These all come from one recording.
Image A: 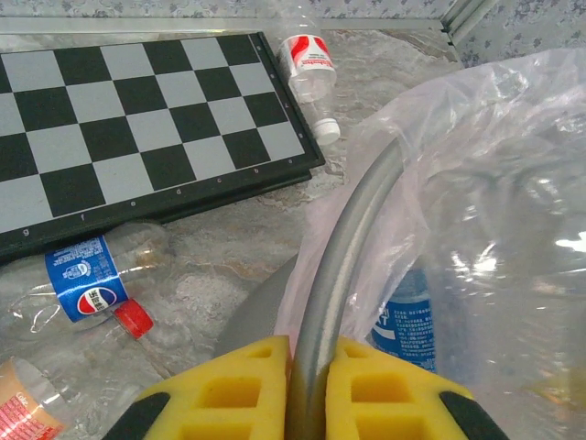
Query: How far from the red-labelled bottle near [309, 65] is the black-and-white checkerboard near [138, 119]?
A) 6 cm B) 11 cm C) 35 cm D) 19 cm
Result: D
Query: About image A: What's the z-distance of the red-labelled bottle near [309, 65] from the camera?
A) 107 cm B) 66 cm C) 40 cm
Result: C
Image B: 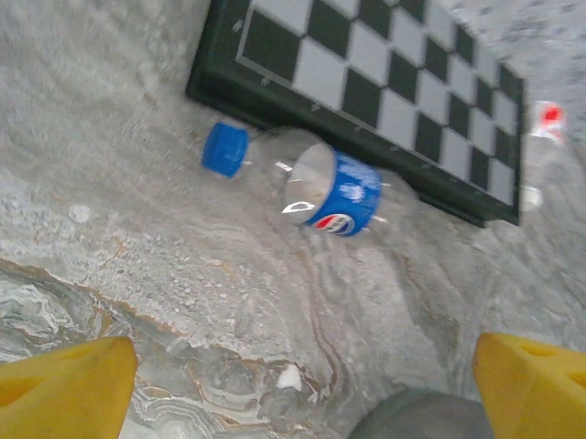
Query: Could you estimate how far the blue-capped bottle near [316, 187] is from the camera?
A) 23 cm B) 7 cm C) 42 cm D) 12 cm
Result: A
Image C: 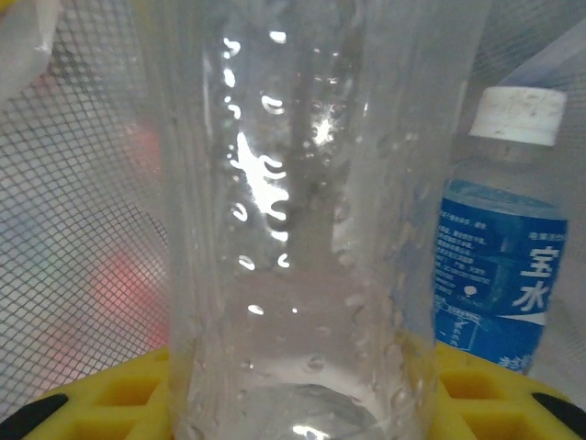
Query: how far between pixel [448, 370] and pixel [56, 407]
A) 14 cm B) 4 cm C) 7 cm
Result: C
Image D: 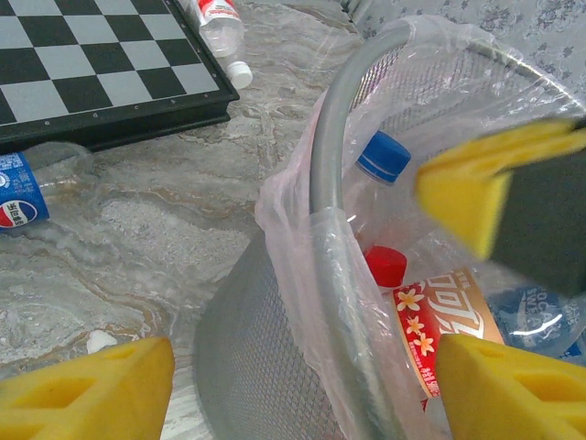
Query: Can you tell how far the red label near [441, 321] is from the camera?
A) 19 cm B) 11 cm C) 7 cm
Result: A
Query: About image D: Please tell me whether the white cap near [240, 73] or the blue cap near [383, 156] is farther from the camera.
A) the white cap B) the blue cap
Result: A
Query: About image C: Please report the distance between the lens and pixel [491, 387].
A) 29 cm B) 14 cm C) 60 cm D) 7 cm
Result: D
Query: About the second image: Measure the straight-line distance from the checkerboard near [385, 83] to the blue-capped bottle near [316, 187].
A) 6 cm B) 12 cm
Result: B
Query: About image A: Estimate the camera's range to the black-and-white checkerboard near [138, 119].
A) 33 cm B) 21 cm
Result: A
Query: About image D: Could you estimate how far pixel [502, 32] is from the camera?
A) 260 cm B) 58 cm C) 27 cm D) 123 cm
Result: B
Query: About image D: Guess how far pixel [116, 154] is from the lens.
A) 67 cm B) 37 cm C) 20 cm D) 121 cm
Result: B
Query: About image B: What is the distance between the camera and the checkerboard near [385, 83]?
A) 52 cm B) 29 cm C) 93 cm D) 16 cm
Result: B
